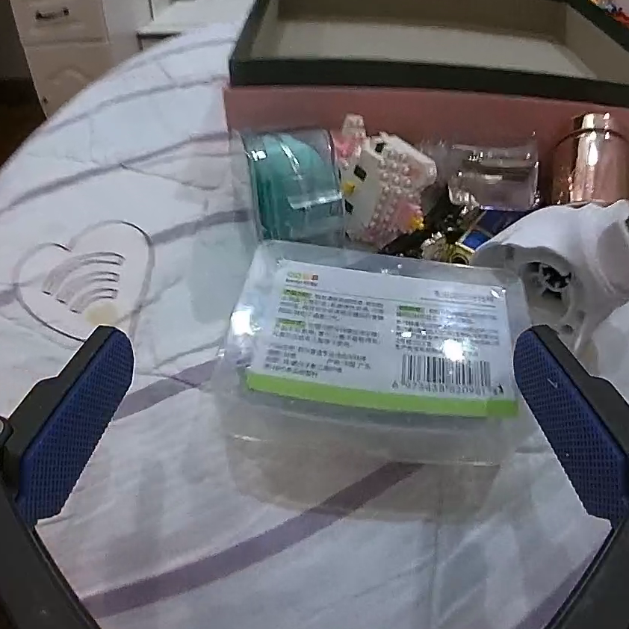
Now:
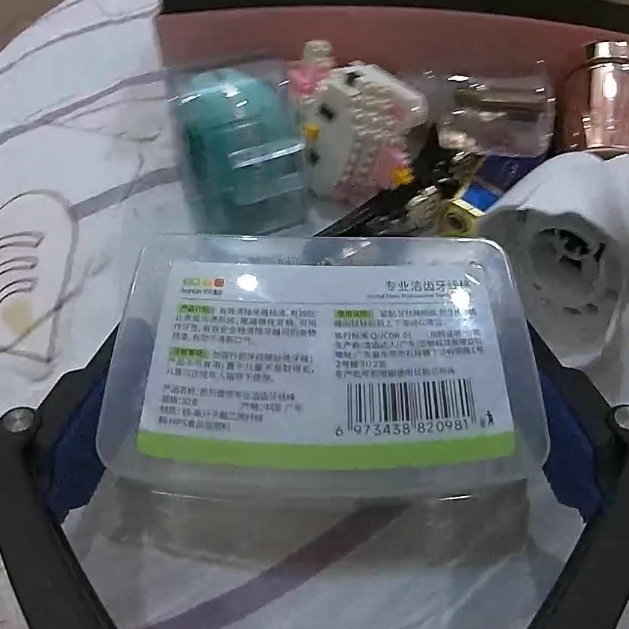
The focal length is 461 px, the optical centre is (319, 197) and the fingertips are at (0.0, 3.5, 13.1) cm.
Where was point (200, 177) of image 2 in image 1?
[265, 214]
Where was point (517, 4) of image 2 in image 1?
[520, 86]
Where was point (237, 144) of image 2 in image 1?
[293, 191]
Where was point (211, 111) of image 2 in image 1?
[275, 164]
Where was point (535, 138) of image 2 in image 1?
[526, 195]
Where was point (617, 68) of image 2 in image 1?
[599, 137]
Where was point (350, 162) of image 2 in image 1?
[377, 211]
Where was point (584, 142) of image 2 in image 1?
[568, 198]
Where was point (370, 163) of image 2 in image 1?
[392, 212]
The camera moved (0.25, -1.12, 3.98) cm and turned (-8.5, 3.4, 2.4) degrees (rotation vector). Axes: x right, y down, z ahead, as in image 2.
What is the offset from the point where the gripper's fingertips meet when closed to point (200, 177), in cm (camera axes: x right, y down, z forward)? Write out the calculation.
In image 1: (265, 214)
Lens distortion: too large to triangulate
Estimated depth: about 11.4 cm
Right of the camera = (x - centre x) * depth / focal length = (200 - 319) * 11.4 / 461 = -2.9 cm
Down from the camera = (y - centre y) * depth / focal length = (177 - 197) * 11.4 / 461 = -0.5 cm
From the fingertips = (right, down, depth) - fingertips = (-2.9, -0.5, 11.4) - (0.0, 3.5, 13.1) = (-2.9, -4.0, -1.7) cm
Between the fingers? no
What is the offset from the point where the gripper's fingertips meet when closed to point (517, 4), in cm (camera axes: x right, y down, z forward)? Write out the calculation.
In image 1: (520, 86)
Lens distortion: too large to triangulate
Estimated depth: about 15.8 cm
Right of the camera: about 7.8 cm
Down from the camera: about -7.6 cm
From the fingertips = (right, down, depth) - fingertips = (7.8, -7.6, 15.8) - (0.0, 3.5, 13.1) = (7.8, -11.1, 2.7) cm
Between the fingers? no
